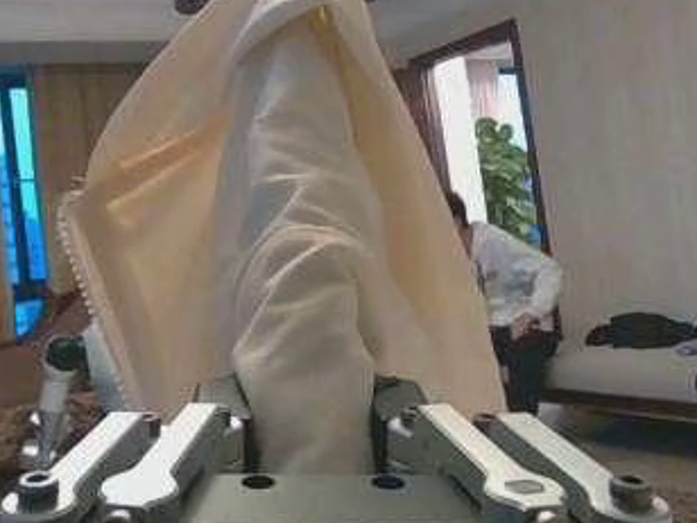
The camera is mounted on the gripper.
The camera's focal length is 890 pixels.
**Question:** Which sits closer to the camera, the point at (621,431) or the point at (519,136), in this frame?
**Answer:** point at (621,431)

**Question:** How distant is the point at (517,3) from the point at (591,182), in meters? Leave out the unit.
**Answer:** 1.07

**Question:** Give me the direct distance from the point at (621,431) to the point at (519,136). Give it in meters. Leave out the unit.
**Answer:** 1.76

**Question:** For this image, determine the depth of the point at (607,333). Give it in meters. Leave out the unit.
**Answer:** 4.36

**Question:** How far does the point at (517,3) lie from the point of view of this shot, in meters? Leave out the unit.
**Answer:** 4.82

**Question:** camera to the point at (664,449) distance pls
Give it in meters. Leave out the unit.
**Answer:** 3.79

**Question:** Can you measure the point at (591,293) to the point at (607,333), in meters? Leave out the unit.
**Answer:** 0.38

